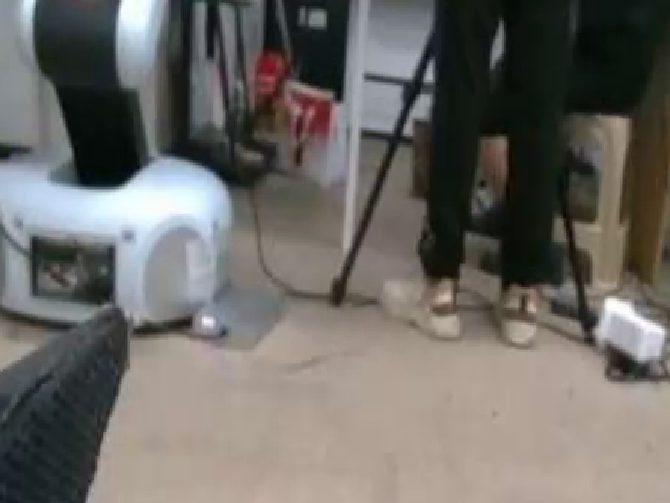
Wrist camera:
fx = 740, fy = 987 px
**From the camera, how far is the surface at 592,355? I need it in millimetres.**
1781 millimetres

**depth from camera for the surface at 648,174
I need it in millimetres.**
2382 millimetres

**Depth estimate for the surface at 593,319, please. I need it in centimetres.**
187.0 centimetres

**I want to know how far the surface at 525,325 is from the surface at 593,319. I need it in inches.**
8.0 inches

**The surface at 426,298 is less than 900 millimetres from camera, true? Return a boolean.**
false

